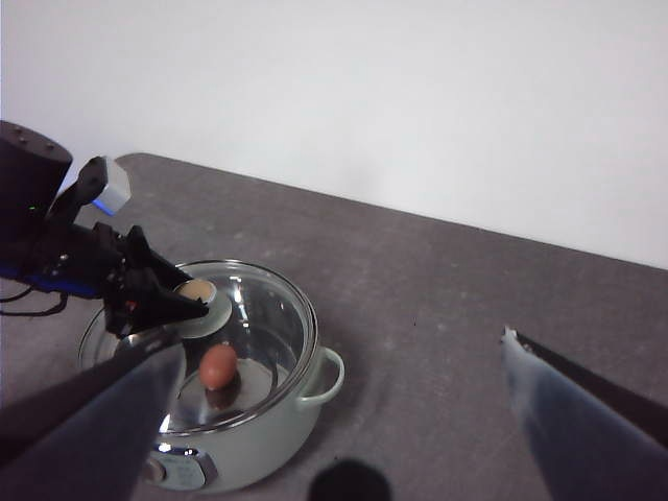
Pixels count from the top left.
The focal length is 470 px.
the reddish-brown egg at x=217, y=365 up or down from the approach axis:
down
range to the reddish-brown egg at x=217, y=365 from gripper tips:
44.4 cm
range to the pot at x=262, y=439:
46.2 cm
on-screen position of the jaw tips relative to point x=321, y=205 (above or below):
below
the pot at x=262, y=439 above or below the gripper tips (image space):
below
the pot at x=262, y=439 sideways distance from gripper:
left by 7.7 cm
